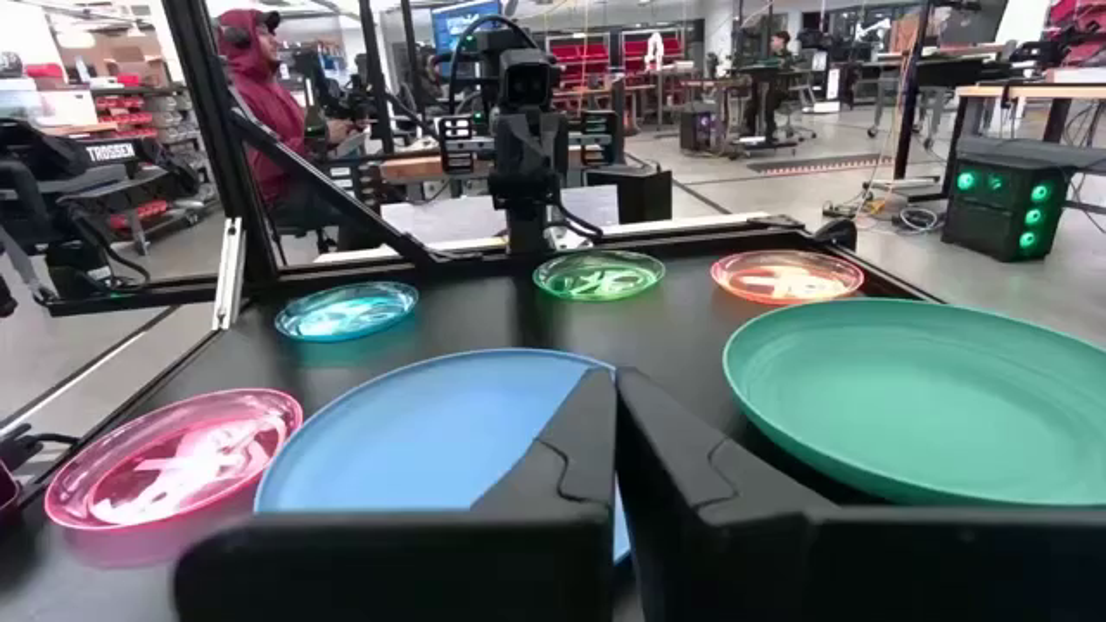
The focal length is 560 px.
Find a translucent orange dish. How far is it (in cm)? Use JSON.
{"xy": [778, 277], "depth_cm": 59.7}
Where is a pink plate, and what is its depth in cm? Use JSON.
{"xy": [194, 450], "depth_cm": 39.7}
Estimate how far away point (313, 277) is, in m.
0.71
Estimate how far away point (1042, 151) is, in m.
2.95
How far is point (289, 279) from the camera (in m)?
0.72
